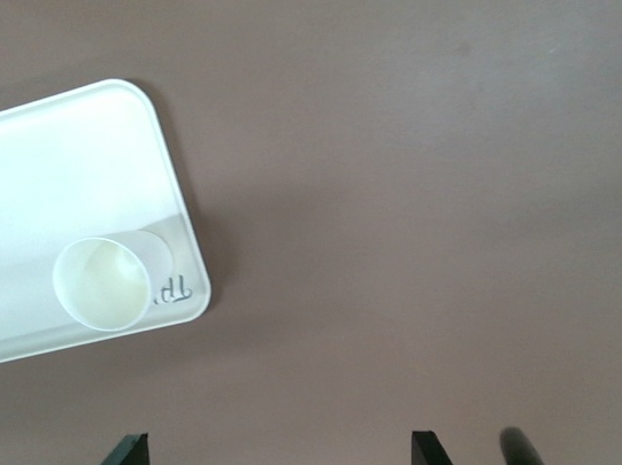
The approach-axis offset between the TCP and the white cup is 267mm.
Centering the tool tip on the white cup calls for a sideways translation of 179mm to the left.
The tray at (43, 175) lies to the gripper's left.
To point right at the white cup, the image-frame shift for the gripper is up.
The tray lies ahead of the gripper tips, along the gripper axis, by 256mm.
